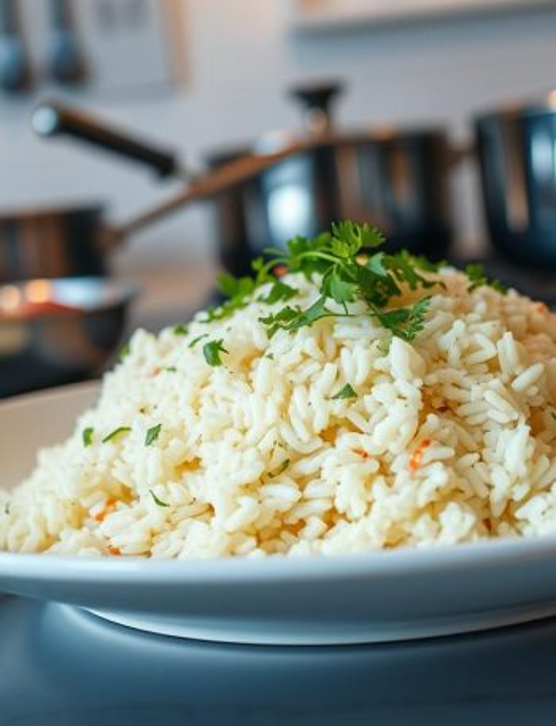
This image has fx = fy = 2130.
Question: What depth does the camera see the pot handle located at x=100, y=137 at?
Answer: Depth: 193.5 centimetres.

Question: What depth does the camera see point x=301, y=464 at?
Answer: Depth: 118.0 centimetres.

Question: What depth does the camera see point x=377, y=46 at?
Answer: Depth: 238.9 centimetres.

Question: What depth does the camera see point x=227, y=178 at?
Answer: Depth: 194.4 centimetres.

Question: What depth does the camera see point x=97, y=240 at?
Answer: Depth: 204.6 centimetres.

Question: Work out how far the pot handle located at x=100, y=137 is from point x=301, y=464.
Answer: 81.7 centimetres

